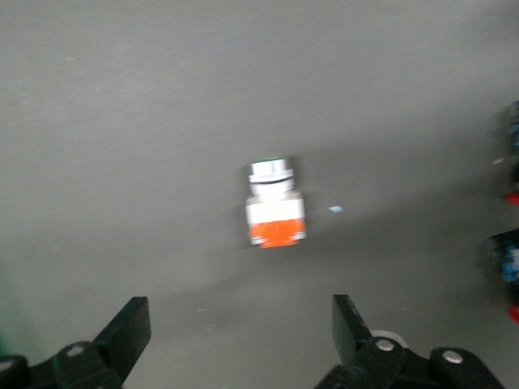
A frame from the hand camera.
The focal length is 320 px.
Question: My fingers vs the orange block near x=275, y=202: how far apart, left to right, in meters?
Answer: right 0.020 m

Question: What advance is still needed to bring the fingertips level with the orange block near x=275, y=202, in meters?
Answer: 0.068 m

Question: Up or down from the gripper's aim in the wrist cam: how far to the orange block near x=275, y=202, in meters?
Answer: up 0.053 m

